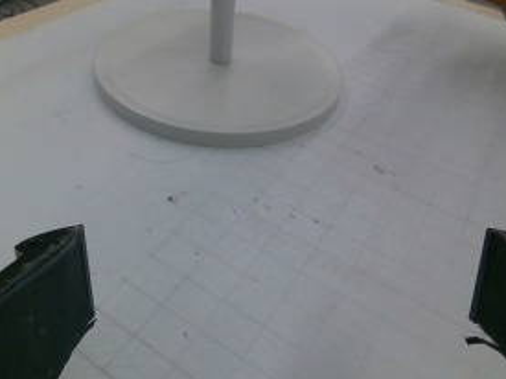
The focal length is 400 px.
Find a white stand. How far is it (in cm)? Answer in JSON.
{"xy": [216, 83], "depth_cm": 31.8}
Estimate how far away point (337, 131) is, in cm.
30.8
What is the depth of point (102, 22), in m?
0.397
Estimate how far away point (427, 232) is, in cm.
24.6
